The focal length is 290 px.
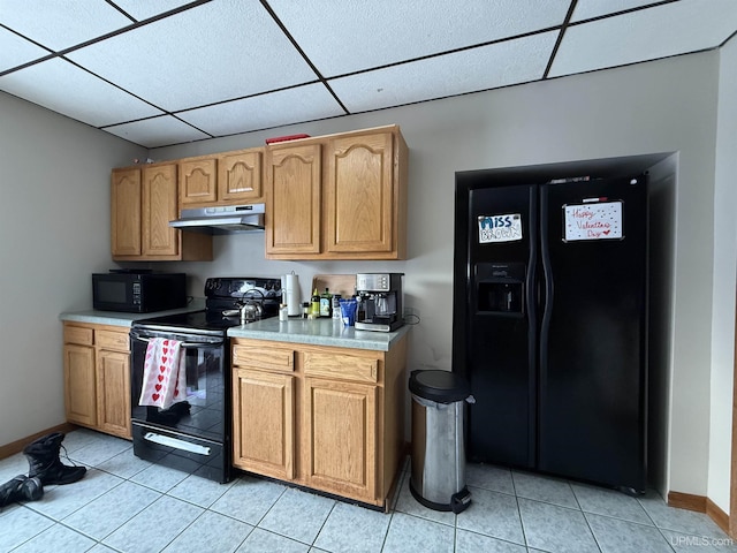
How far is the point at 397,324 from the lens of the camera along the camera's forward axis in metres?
1.84

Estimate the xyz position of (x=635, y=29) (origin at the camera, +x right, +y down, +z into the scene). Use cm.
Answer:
(130, -120, 143)

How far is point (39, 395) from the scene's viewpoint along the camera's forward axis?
7.18 ft

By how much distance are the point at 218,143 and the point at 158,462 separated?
8.29 feet

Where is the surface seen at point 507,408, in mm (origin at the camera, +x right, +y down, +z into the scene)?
(871, 828, 1839)

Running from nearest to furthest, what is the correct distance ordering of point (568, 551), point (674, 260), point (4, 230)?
point (568, 551) → point (674, 260) → point (4, 230)

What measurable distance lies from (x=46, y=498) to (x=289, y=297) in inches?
68.0

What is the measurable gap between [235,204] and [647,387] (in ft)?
9.70

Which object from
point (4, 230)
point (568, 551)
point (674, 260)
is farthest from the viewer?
point (4, 230)

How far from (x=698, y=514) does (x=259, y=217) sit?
3089 mm

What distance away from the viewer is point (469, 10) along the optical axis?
1.33m

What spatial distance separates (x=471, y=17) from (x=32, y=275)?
3286mm

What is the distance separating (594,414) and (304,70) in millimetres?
2614

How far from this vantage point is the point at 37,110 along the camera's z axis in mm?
2154

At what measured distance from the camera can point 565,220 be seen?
169cm

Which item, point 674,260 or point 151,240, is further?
point 151,240

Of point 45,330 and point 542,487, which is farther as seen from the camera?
point 45,330

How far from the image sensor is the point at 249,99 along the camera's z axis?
2.03 m

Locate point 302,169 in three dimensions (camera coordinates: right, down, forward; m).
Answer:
(-0.45, -0.73, 2.01)

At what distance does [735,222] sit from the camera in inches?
56.0

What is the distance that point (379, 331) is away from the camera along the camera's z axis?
1.72 metres

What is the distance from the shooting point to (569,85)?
1.80 m

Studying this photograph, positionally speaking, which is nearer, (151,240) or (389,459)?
(389,459)
